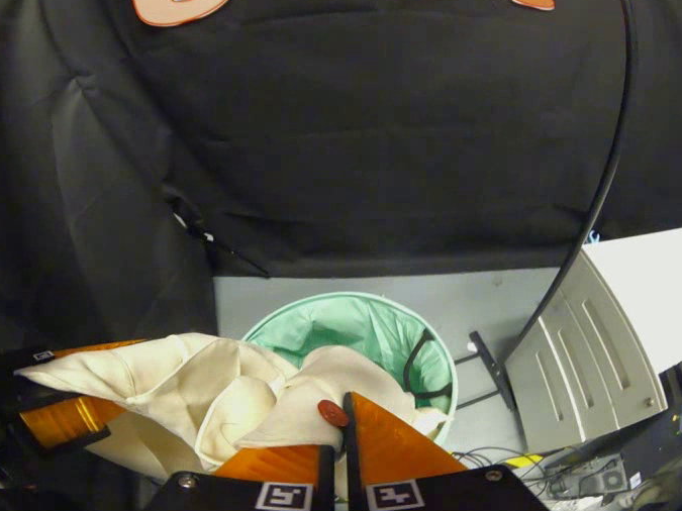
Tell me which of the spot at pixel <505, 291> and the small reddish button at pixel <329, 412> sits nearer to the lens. the small reddish button at pixel <329, 412>
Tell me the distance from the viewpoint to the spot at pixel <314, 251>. 1059 mm
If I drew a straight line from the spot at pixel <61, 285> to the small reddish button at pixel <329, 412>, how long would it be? 923 mm
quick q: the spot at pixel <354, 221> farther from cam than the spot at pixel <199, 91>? yes
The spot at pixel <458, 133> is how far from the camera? 766 mm
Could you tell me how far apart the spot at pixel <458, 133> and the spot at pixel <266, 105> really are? 512 mm
